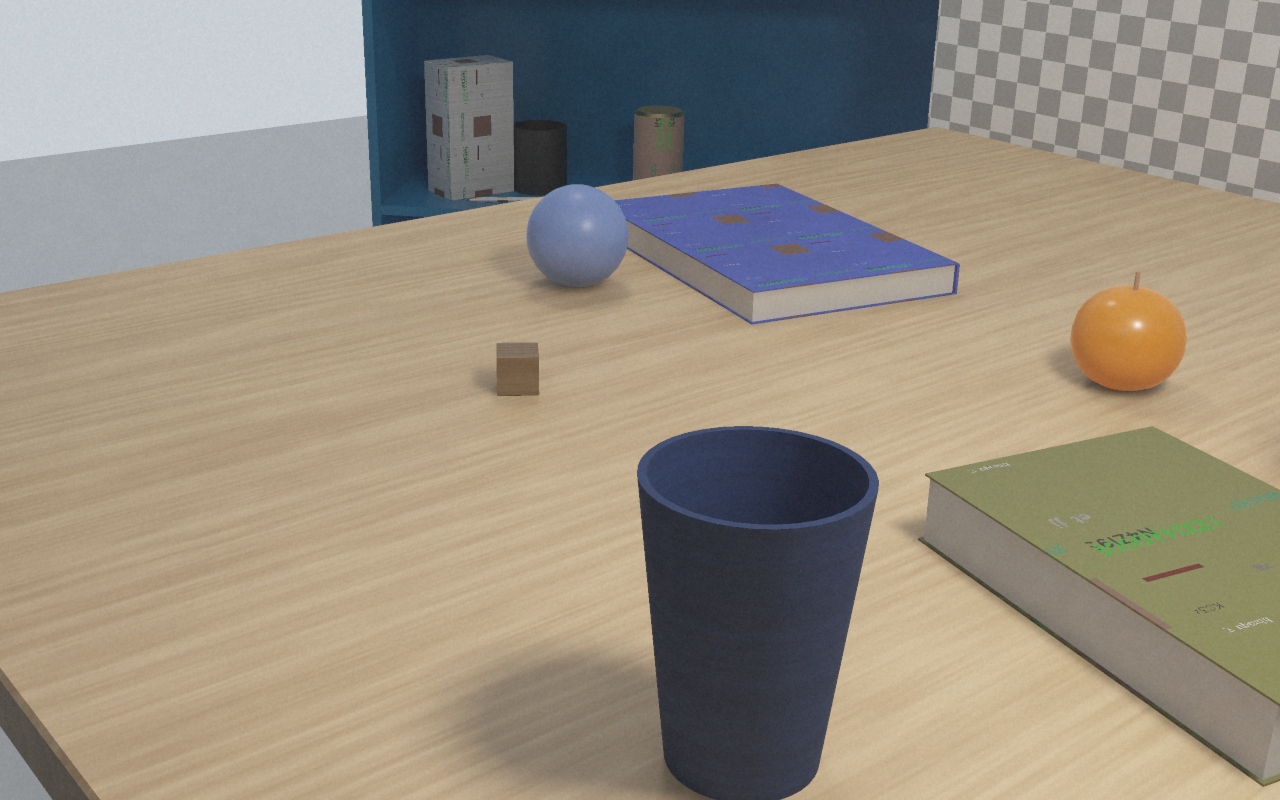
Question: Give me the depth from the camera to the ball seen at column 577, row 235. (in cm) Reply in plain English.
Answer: 92.8 centimetres or so.

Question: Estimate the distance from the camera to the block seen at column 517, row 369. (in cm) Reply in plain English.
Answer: That's 78.6 centimetres.

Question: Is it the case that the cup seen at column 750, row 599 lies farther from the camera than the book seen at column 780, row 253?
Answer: Nope

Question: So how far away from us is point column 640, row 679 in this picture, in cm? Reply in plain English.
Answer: Looks like 54.0 centimetres.

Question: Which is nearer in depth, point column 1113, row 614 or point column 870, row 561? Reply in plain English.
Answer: Point column 1113, row 614 sits closer.

